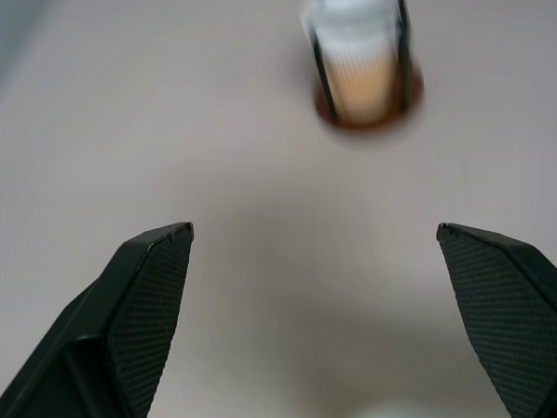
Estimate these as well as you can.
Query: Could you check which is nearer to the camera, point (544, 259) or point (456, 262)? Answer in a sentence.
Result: The closer one is point (544, 259).
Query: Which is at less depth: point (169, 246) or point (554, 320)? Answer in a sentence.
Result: I'd say point (554, 320).
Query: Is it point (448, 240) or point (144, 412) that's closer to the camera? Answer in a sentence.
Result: The nearer one is point (144, 412).
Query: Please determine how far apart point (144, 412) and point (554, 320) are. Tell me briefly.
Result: About 76mm apart.
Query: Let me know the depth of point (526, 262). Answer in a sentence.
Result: The depth is 72mm.
